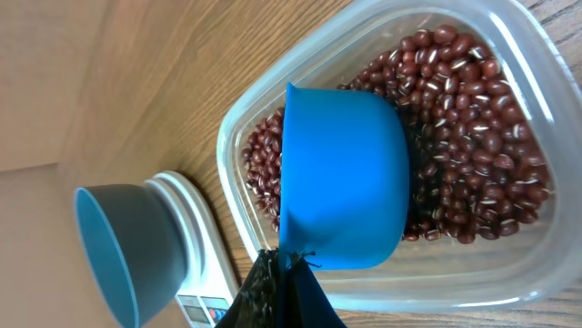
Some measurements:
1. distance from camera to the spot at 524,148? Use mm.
102 mm
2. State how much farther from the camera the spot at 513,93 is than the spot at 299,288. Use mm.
32 mm
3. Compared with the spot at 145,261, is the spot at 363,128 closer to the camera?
Yes
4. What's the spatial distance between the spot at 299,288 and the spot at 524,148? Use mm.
92 mm
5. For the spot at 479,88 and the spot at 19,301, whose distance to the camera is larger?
The spot at 19,301
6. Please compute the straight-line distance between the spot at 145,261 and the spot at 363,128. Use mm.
251 mm
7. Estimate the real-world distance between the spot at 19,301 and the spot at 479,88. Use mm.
1128 mm
